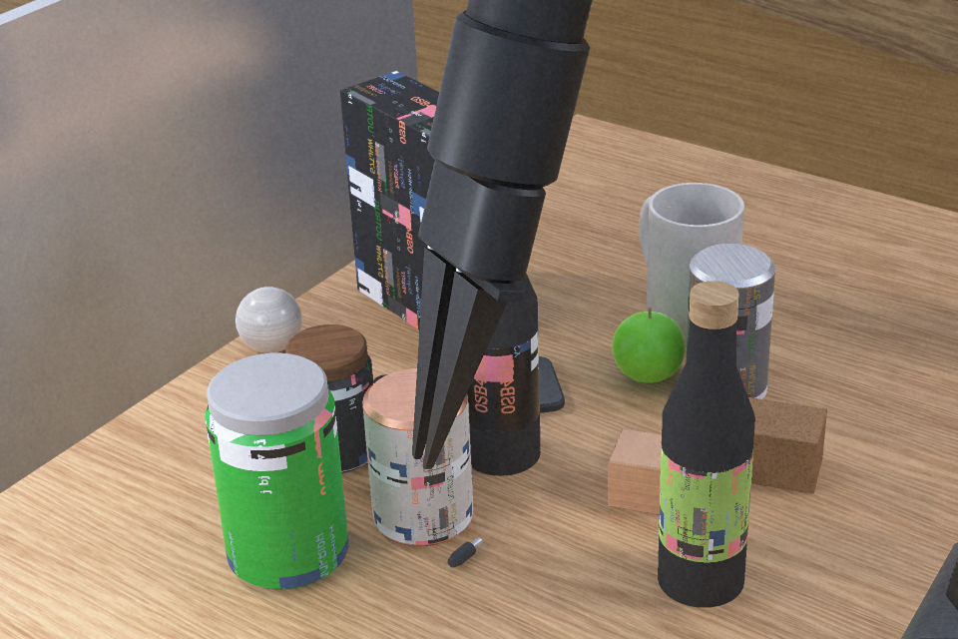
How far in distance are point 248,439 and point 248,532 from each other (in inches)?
3.07

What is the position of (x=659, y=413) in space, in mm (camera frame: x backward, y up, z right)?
(-1287, -75, 144)

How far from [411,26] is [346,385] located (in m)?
0.787

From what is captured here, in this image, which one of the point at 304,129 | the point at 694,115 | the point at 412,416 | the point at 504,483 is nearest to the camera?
the point at 412,416

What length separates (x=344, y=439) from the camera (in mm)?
1213

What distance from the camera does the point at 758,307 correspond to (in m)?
1.235

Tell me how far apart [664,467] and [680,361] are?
0.261 m

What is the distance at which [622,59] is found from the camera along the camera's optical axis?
13.194 ft

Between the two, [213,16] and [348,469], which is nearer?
[348,469]

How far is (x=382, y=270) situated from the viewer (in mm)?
1419

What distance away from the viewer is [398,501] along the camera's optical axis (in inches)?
44.70

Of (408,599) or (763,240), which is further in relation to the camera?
(763,240)

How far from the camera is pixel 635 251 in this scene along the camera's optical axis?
59.56 inches

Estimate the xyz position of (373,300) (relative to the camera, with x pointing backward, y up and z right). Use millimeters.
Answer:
(-1452, 18, -95)

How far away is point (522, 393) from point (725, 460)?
209 mm

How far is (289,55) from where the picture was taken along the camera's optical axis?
1714mm

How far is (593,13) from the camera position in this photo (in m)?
4.294
